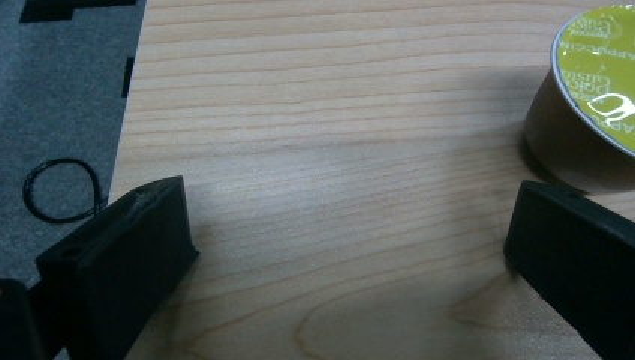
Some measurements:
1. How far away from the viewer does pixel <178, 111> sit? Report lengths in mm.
about 117 millimetres
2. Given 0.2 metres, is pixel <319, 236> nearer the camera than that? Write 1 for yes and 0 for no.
1
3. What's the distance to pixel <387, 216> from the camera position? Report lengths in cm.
about 10 centimetres
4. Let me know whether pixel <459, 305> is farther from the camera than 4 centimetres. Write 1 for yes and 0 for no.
1
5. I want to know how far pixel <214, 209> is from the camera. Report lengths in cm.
about 10 centimetres
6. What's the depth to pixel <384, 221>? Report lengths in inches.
about 4 inches
